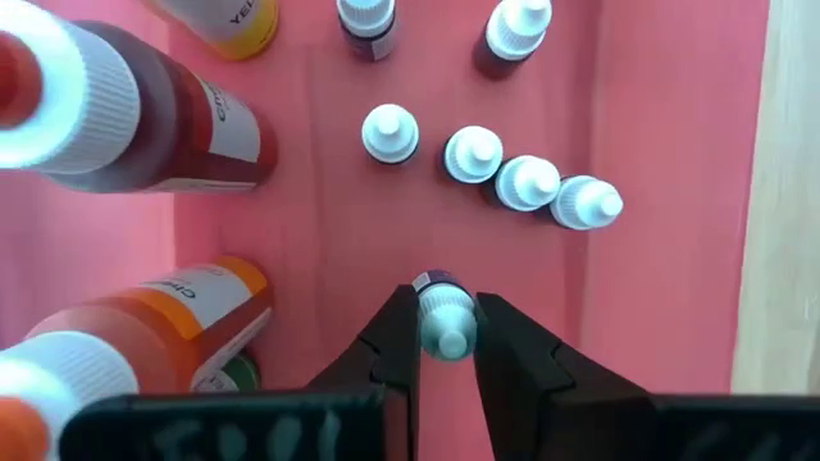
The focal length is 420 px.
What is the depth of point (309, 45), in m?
0.157
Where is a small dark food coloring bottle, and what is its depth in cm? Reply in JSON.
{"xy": [510, 39], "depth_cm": 12.4}
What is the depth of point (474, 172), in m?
0.124
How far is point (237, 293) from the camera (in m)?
0.131
